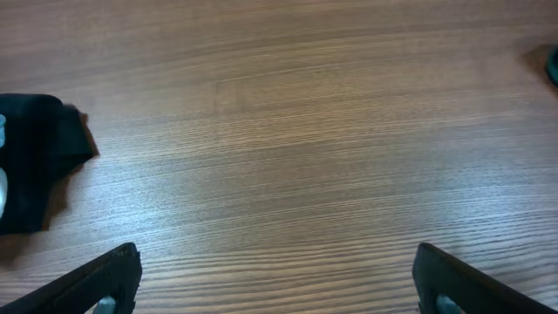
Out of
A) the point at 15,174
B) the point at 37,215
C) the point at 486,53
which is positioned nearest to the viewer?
the point at 15,174

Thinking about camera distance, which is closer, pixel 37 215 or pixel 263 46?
pixel 37 215

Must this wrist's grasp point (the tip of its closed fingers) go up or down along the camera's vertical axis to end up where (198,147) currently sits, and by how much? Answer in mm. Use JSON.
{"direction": "up", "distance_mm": 46}

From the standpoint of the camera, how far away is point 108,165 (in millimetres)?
352

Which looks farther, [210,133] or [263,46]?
[263,46]

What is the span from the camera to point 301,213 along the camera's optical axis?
1.103 feet

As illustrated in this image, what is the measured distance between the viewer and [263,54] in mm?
400

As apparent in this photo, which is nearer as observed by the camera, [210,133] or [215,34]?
[210,133]

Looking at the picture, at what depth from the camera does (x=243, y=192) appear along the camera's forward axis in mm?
343

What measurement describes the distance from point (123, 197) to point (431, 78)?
433mm

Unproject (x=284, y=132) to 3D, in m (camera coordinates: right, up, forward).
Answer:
(0.006, 0.033, 0.365)

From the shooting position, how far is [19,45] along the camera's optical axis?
15.86 inches

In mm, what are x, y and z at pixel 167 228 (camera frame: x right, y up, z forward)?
(-131, -83, 330)

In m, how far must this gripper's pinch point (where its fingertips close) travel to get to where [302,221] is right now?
0.244

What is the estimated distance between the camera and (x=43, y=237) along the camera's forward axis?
32.6cm

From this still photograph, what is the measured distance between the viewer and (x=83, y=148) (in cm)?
34.3

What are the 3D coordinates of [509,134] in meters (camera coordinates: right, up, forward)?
(0.301, 0.030, 0.367)

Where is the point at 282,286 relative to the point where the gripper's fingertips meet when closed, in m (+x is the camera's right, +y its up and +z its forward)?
(0.005, -0.110, 0.218)

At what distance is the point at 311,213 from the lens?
33.6 cm

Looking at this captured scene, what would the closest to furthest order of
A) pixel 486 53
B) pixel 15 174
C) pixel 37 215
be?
pixel 15 174, pixel 37 215, pixel 486 53

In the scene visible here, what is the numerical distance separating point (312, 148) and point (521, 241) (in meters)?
0.268

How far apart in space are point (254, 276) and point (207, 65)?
28.2 centimetres

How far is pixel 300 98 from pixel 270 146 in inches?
3.13

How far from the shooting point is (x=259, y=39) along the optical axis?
406 millimetres

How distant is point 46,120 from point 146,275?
217 mm

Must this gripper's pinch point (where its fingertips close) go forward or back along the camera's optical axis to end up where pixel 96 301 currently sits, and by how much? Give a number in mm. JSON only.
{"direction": "back", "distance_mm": 22}

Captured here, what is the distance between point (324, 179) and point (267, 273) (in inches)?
5.05
